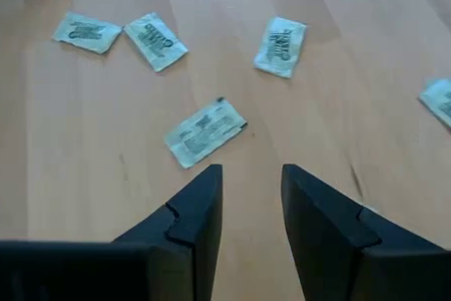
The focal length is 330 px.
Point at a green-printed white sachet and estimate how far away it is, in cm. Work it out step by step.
Pixel: (215, 123)
Edges: (173, 154), (234, 110)
Apparent size = √((234 - 173)² + (154 - 110)²) = 75 px
True size ≈ 6.0 cm
Distance from the camera = focal length × true size / apparent size = 330 × 6.0 / 75 = 26.4 cm
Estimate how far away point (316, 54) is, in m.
0.282
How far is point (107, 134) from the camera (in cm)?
25.8
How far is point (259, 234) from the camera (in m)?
0.223
